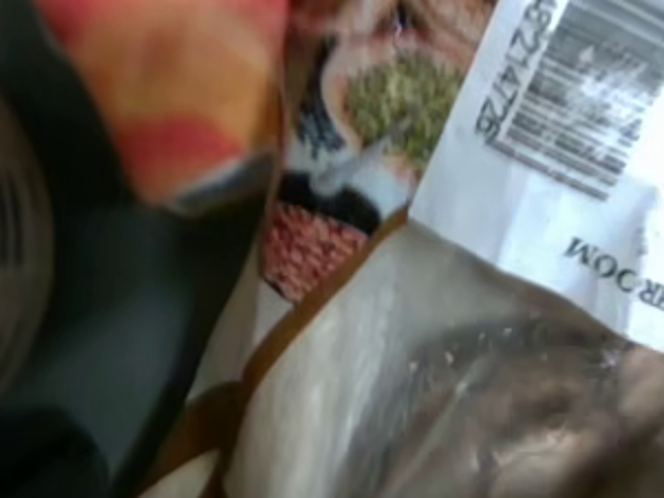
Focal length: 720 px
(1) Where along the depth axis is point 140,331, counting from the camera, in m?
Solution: 0.110 m
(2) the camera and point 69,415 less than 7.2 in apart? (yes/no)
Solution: yes
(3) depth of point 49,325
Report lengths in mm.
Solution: 110 mm
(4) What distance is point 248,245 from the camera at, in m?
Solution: 0.109 m
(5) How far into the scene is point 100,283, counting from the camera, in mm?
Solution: 109 mm
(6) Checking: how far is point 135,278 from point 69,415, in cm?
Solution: 2.3 cm
